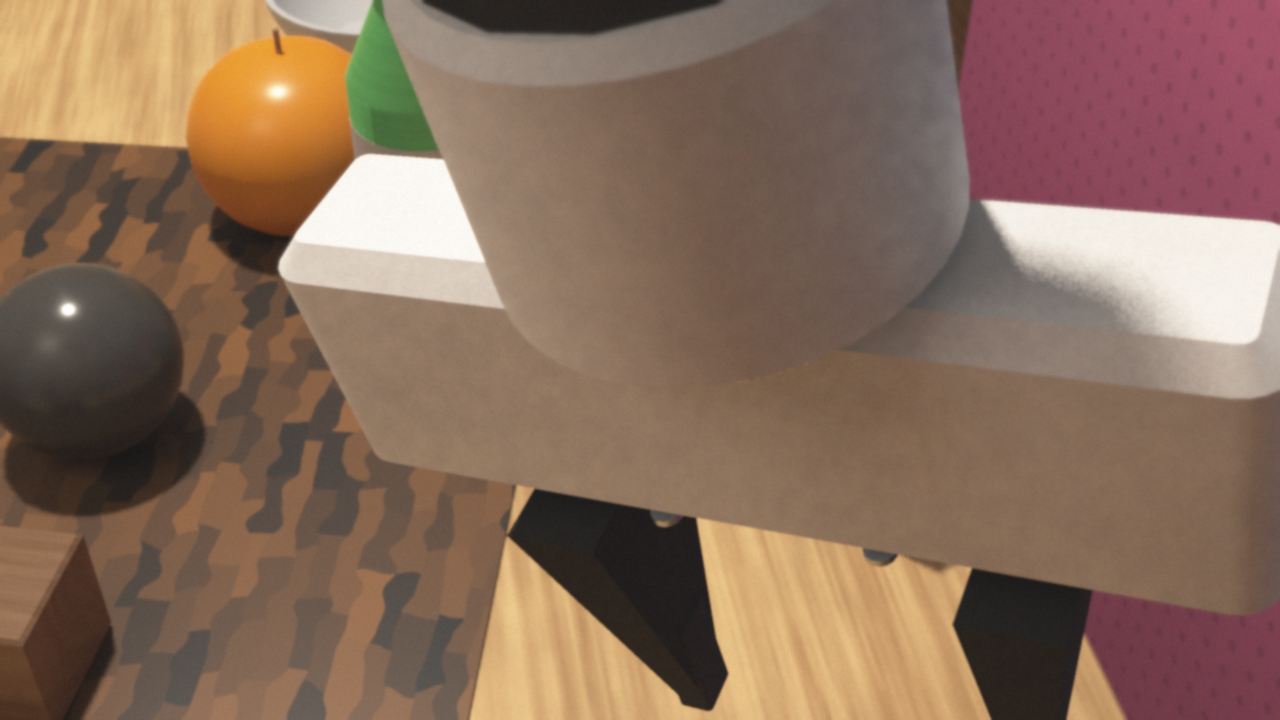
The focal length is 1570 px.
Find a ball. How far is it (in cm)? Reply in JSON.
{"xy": [86, 361], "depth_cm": 50.4}
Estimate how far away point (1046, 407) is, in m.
0.184
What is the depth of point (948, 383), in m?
0.188
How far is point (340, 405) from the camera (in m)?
0.569
